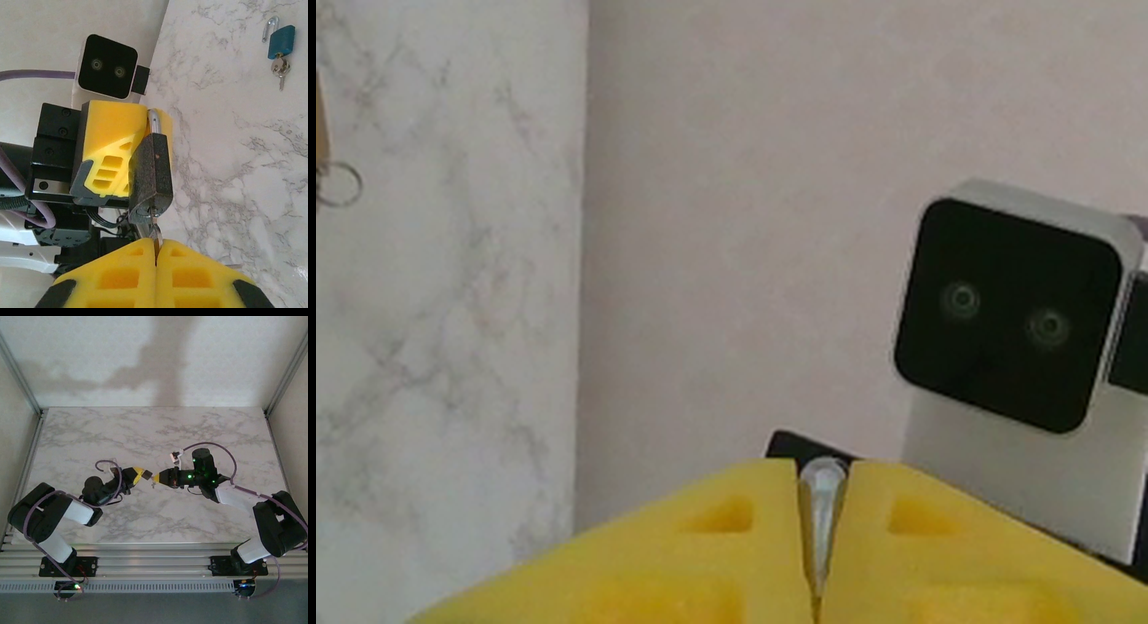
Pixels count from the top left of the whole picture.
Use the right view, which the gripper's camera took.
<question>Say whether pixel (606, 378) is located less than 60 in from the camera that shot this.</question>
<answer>yes</answer>
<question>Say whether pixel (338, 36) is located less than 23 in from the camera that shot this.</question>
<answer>yes</answer>
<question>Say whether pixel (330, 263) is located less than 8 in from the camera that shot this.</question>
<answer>no</answer>
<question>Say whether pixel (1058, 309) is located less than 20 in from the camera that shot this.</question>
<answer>yes</answer>
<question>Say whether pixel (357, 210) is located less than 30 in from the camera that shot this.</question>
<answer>yes</answer>
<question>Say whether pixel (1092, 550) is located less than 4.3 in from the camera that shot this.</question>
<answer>no</answer>
